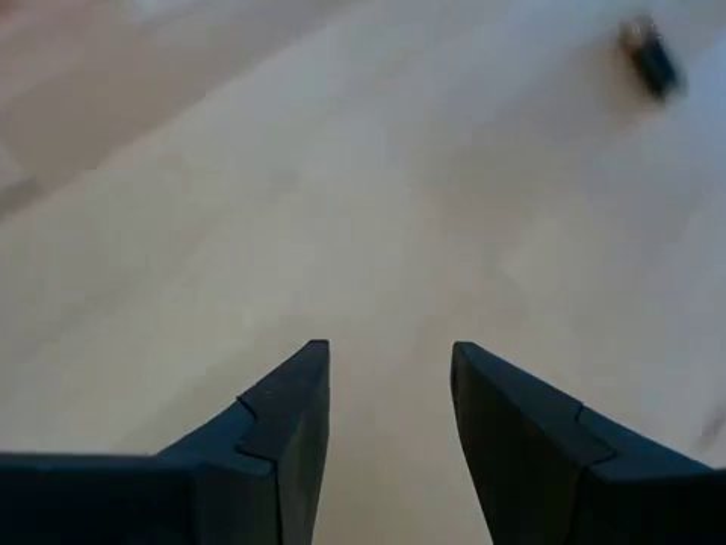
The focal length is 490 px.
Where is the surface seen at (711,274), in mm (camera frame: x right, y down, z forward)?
(145, 1, 213)

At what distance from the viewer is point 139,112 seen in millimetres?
203

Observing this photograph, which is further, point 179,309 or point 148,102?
point 148,102

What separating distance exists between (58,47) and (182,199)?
0.323 feet

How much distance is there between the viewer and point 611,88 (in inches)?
9.81

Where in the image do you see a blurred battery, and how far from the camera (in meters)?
(654, 56), 0.252 meters

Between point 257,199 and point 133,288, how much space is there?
0.059 meters

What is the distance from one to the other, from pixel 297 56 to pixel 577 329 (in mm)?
170

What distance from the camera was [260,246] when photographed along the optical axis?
0.616ft

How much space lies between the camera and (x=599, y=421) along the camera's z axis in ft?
0.227

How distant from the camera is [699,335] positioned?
201 millimetres

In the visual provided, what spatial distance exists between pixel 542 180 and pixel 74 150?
19.8 cm

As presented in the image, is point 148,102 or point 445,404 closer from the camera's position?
point 445,404

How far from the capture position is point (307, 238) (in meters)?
0.192

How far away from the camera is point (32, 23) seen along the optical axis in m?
0.213

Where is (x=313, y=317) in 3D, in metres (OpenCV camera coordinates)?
(-0.018, 0.016, 0.180)

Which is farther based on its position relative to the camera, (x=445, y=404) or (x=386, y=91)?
(x=386, y=91)

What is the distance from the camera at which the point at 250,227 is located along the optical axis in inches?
7.48
